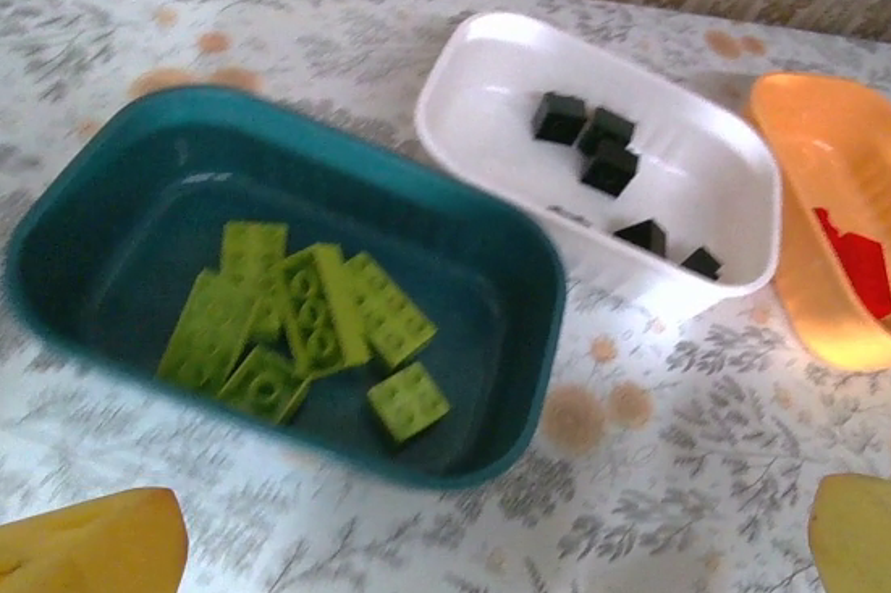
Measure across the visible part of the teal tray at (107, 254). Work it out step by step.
Physical size: about 24.3 cm
Opposite edges: (55, 182), (547, 382)
Apparent size = sqrt((547 - 55)^2 + (382 - 182)^2) = 531 px
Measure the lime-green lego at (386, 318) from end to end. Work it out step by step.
Physical size: about 5.5 cm
Opposite edges: (351, 277), (416, 352)
Apparent size = sqrt((416 - 351)^2 + (352 - 277)^2) = 99 px
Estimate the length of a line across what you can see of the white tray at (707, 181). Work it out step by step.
Physical size: about 24.3 cm
Opposite edges: (427, 80), (777, 255)
Apparent size = sqrt((777 - 427)^2 + (255 - 80)^2) = 391 px
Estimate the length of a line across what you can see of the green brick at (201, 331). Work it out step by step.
Physical size: about 3.4 cm
Opposite edges: (179, 321), (243, 349)
Apparent size = sqrt((243 - 179)^2 + (349 - 321)^2) = 70 px
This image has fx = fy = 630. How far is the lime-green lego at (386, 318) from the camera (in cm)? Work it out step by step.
Distance from the camera = focal length * physical size / apparent size = 630 * 5.5 / 99 = 35.0 cm
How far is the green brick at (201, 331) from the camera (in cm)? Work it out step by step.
Distance from the camera = focal length * physical size / apparent size = 630 * 3.4 / 70 = 30.6 cm
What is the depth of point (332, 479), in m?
0.318
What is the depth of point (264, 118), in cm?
34.2
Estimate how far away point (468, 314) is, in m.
0.382
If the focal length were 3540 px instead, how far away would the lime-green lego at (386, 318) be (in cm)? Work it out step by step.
Distance from the camera = focal length * physical size / apparent size = 3540 * 5.5 / 99 = 196.7 cm
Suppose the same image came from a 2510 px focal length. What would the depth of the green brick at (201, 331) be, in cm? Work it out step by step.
Distance from the camera = focal length * physical size / apparent size = 2510 * 3.4 / 70 = 121.9 cm
